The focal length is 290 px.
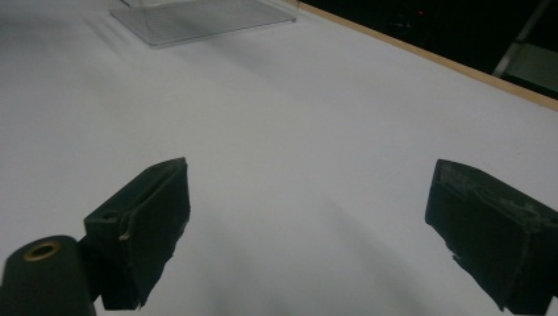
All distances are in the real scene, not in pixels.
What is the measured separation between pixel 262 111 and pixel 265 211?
115 mm

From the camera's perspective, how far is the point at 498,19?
1262 mm

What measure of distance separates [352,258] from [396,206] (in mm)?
57

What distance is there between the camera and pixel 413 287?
0.513 feet

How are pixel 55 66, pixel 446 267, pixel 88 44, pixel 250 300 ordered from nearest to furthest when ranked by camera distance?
pixel 250 300, pixel 446 267, pixel 55 66, pixel 88 44

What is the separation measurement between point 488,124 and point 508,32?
4.474ft

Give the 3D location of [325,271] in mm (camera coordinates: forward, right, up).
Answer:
(159, 26, -63)

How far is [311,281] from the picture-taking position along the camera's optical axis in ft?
0.506

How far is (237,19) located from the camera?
449mm

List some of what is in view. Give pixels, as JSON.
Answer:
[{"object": "clear tray", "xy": [198, 16]}]

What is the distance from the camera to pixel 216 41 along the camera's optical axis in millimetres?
378

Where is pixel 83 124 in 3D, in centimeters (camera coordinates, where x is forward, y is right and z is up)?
(23.2, -15.9, 2.7)

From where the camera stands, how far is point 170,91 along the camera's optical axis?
27.9cm

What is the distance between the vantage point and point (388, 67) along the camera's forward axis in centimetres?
36.9

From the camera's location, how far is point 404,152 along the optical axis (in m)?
0.243

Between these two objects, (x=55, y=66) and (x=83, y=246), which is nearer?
(x=83, y=246)

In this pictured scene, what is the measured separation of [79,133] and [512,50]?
1662 mm

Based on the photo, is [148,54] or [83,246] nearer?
[83,246]
